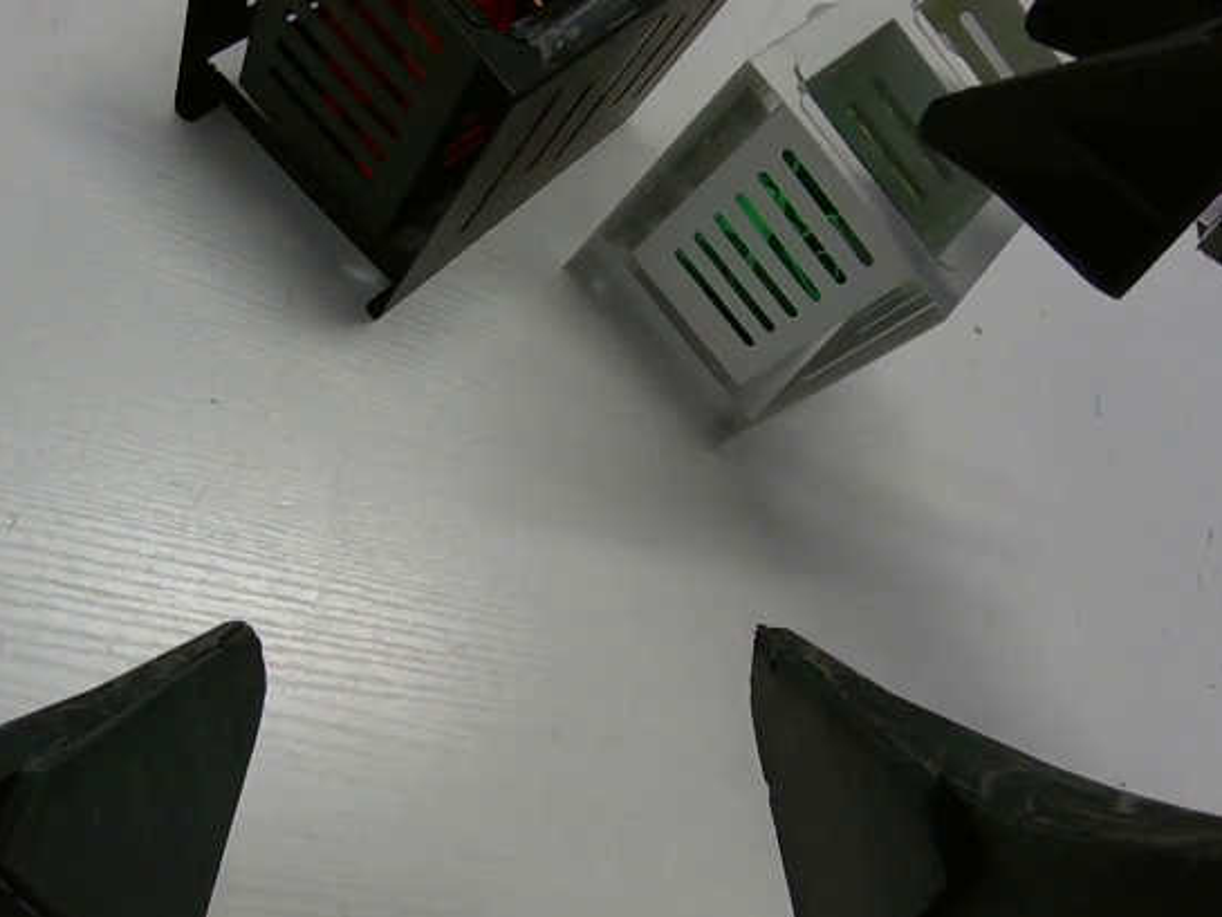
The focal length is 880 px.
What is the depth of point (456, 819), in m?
0.308
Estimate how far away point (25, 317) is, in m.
0.286
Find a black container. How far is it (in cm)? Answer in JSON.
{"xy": [420, 117], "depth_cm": 27.0}
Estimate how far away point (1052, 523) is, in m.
0.509
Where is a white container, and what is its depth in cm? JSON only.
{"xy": [799, 236], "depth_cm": 31.8}
